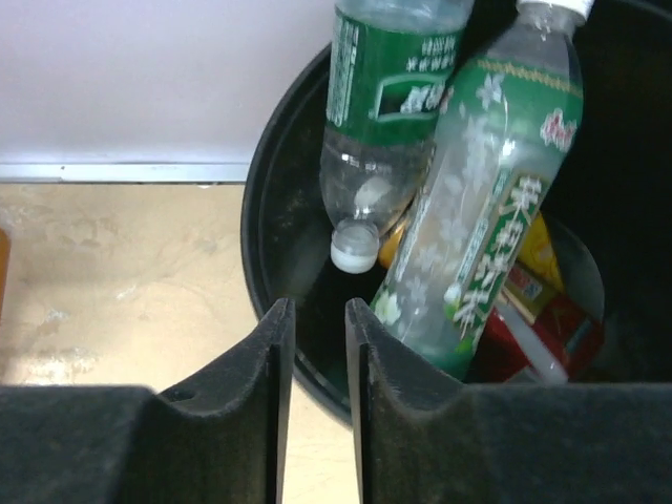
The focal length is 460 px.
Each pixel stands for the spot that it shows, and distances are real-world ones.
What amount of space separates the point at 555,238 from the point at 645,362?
0.077 m

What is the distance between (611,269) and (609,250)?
0.011 m

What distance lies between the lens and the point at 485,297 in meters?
0.186

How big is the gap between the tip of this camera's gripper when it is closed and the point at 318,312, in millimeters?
75

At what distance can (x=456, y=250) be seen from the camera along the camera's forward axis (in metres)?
0.177

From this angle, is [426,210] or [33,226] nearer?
[426,210]

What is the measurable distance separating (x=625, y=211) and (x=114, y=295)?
430 millimetres

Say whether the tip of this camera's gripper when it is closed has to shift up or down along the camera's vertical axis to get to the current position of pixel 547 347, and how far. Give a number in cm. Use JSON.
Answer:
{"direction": "down", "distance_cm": 3.3}

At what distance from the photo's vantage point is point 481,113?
16.7cm

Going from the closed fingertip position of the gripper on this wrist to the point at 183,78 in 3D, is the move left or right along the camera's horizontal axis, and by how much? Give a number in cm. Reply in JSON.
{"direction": "left", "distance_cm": 11.7}

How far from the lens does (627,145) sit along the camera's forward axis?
0.222m

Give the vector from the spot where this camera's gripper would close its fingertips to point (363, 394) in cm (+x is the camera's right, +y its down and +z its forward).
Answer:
(1.2, 1.4, -4.8)

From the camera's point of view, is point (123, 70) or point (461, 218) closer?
point (461, 218)

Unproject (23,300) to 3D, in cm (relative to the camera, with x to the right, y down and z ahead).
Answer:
(-30.8, 4.8, 43.3)

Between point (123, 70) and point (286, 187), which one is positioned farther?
point (123, 70)

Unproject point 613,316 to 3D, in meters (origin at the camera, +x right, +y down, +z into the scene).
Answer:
(0.152, 0.035, 0.250)

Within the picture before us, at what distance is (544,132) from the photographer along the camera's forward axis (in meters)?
0.165

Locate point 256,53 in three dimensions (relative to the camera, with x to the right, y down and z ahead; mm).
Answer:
(-59, -148, 338)

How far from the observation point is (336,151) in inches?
7.57

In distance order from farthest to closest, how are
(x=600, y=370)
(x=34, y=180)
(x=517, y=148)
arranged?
(x=34, y=180)
(x=600, y=370)
(x=517, y=148)

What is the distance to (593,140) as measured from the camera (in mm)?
232

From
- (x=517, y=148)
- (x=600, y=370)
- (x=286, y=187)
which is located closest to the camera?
(x=517, y=148)

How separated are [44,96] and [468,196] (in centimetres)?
37.4

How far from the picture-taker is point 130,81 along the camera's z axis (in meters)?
0.361

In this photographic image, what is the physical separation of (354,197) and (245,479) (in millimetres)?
142

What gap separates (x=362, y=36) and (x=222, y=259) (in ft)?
1.111

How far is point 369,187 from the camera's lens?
19.2cm
